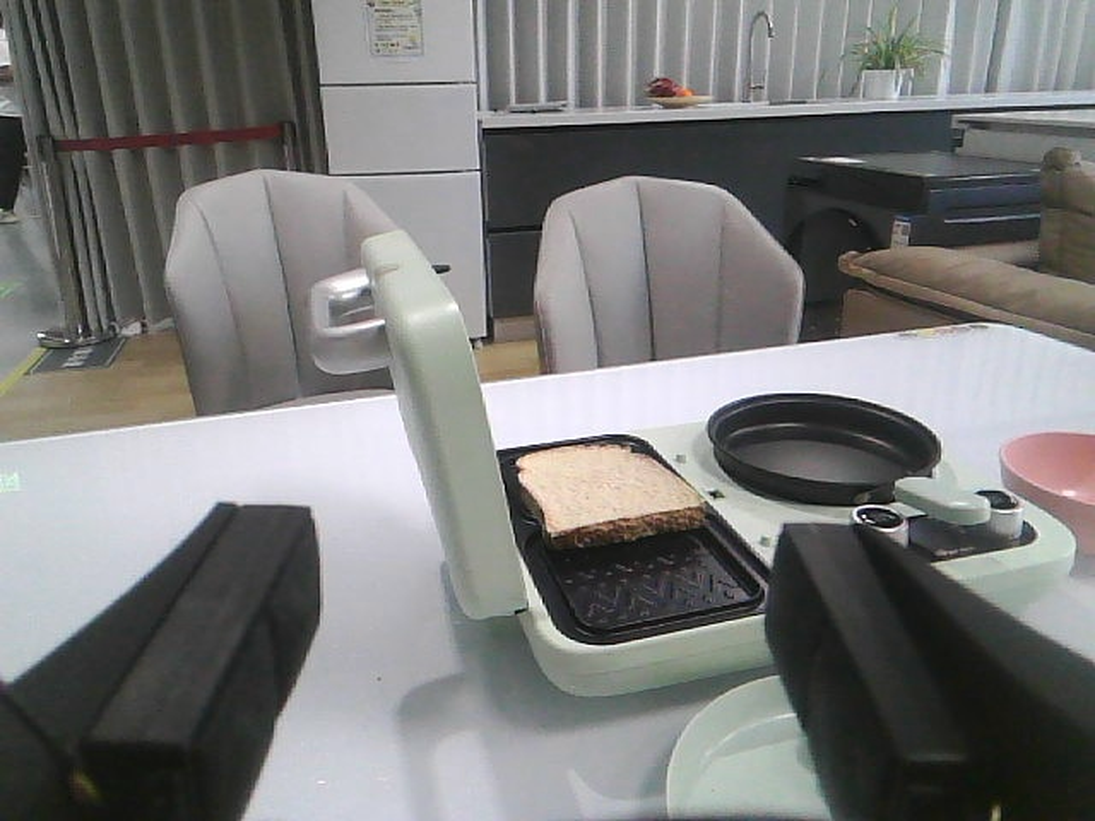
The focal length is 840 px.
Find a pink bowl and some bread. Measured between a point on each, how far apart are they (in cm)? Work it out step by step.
Pink bowl: pixel (1047, 469), depth ~ 66.7 cm
Bread: pixel (594, 495), depth ~ 55.5 cm
Gap across the image ~ 36.3 cm
Depth gap = 66.7 - 55.5 = 11.2 cm
Distance = sqrt(gap across the image**2 + depth gap**2) = sqrt(36.3**2 + 11.2**2) = 38.0 cm
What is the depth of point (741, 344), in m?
1.49
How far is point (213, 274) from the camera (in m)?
1.60
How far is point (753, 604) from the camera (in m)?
0.46
